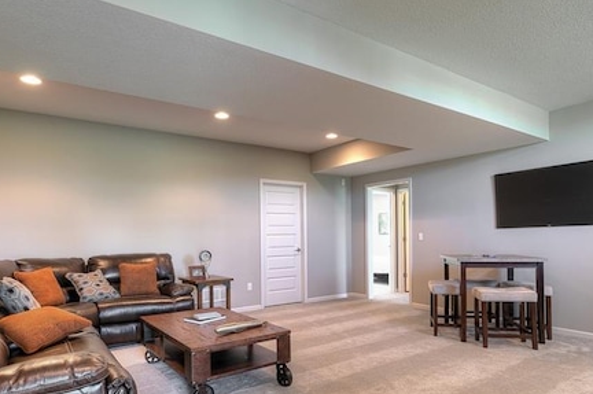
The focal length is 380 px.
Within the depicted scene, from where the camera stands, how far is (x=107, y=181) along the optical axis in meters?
4.79

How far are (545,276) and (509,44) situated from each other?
2.80 m

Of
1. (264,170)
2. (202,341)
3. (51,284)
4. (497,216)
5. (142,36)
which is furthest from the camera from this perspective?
(264,170)

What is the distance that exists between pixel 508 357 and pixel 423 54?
2761 mm

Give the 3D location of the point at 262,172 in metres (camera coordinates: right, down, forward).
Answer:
(-0.53, -0.36, 6.08)

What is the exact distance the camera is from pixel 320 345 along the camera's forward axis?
3.75m

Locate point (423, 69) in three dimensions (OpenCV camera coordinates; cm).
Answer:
(102, -101, 317)

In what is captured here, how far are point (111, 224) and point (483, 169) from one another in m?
4.83

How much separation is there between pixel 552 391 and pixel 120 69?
146 inches

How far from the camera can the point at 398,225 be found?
7431 mm

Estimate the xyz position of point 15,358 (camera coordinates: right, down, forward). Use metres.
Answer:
(-1.65, 0.96, 2.16)

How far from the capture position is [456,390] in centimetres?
263

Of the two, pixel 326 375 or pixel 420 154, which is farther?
pixel 420 154

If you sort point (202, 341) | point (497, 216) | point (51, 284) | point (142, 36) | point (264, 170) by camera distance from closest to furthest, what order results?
point (142, 36) < point (202, 341) < point (51, 284) < point (497, 216) < point (264, 170)

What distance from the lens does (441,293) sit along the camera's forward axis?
13.9ft

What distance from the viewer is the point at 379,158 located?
5.45 metres

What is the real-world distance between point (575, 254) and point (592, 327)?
0.78m

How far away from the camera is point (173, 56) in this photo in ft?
7.82

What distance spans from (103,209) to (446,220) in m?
4.58

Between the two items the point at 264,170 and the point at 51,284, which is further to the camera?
the point at 264,170

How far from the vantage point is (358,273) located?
6763mm

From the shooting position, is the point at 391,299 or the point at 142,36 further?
the point at 391,299

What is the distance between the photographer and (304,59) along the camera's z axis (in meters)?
2.46
